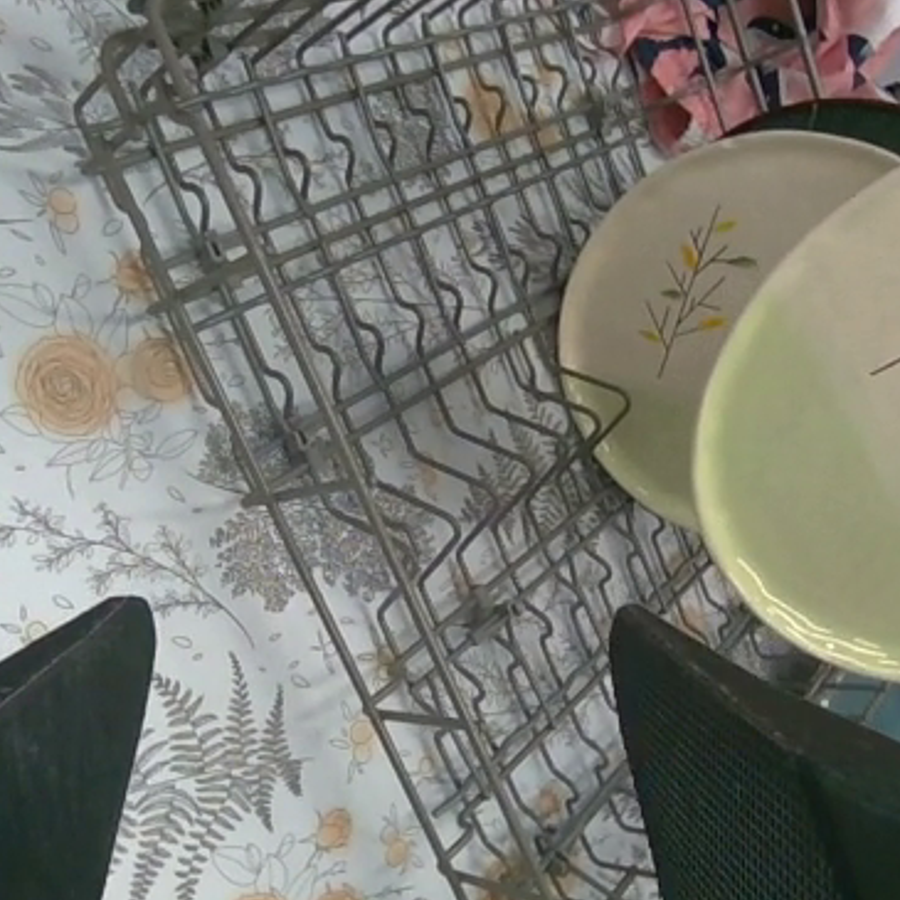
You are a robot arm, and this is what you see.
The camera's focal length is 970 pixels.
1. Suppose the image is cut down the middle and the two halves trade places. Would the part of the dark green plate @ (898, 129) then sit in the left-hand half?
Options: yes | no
yes
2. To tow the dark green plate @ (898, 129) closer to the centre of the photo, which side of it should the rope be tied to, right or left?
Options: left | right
left
